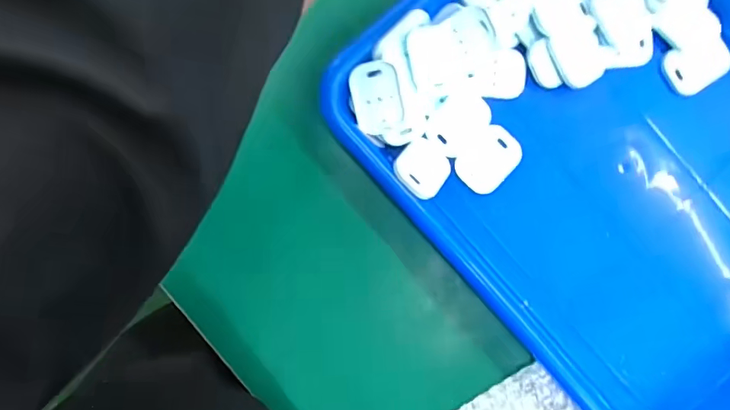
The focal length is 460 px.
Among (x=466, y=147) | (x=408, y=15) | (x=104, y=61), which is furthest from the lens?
(x=466, y=147)

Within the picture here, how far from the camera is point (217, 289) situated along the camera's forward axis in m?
0.277

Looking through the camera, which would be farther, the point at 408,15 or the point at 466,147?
the point at 466,147

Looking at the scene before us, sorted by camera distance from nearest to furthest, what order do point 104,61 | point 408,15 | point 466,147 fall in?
point 104,61
point 408,15
point 466,147

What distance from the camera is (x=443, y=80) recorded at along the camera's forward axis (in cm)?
27.5

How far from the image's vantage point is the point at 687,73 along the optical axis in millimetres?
284

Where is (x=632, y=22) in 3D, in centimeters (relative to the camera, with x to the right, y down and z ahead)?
(16.1, -11.0, 27.7)

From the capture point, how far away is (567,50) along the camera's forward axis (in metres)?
0.272

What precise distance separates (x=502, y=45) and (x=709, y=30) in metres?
0.126

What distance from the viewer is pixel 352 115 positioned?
26.5 cm

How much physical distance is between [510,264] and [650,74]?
0.148 m

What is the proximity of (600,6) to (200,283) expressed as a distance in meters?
0.288

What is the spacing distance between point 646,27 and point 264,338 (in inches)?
11.90

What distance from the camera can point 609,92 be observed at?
0.291 m

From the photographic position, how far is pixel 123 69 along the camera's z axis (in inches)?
2.98

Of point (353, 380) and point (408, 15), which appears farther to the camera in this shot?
point (353, 380)

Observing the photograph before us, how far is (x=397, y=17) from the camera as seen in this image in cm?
25.6

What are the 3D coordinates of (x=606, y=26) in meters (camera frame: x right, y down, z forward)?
(0.145, -0.107, 0.275)

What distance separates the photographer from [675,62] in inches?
11.18

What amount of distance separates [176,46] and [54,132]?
1.03 inches

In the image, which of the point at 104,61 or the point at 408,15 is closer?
the point at 104,61

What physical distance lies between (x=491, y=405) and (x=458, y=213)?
12.4cm

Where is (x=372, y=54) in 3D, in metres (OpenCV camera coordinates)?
(0.004, -0.085, 0.259)
